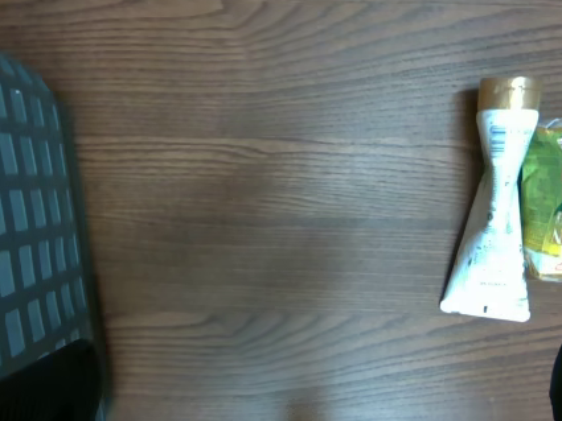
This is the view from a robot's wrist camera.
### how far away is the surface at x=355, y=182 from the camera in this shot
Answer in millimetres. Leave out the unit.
390

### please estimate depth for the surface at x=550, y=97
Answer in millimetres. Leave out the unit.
368

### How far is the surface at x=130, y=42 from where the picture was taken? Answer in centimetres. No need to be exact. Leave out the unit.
40

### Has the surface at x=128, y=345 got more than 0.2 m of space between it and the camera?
yes

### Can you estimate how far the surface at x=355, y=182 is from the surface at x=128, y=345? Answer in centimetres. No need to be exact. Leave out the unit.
26

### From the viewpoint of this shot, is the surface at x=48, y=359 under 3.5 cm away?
no

